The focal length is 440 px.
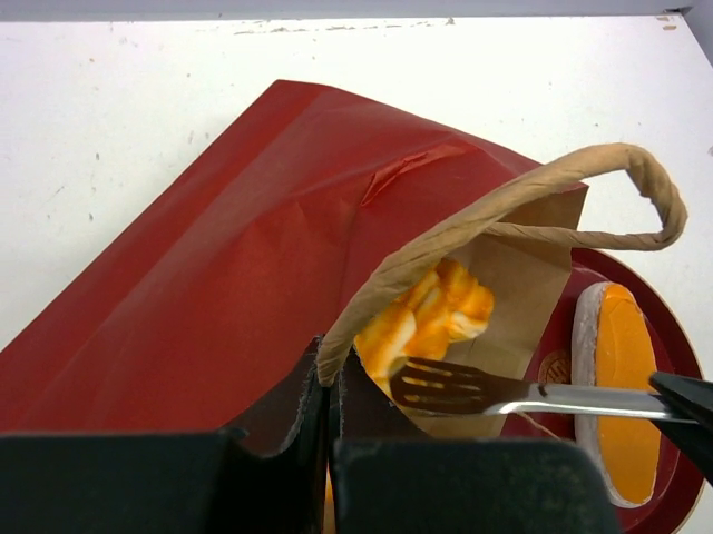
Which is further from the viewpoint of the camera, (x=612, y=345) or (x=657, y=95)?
(x=657, y=95)

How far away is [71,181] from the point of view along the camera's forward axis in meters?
0.391

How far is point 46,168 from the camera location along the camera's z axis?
0.389 m

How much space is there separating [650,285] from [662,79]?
370 millimetres

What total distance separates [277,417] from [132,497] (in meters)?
0.052

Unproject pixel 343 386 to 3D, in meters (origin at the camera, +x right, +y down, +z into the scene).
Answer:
(-0.005, 0.026, 0.098)

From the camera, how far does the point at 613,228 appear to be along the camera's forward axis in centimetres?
52.6

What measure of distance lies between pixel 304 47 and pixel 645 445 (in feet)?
1.779

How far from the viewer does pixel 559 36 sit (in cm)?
62.0

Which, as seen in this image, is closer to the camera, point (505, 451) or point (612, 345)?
point (505, 451)

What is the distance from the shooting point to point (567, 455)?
3.3 centimetres

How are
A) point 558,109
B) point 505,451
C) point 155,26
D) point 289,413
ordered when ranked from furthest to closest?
point 558,109, point 155,26, point 289,413, point 505,451

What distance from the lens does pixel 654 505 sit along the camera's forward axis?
0.416m

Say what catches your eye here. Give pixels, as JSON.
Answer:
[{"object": "paper bag", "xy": [223, 278]}, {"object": "fake bread", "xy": [435, 317]}, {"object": "metal fork", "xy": [446, 389]}, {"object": "tan cord handle", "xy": [501, 200]}]

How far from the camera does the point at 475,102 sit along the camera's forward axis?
53.8 centimetres

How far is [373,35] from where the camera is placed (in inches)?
21.05

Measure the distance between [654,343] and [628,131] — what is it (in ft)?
0.966

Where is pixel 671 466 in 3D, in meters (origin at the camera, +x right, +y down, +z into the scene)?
(0.312, 0.199, 0.435)
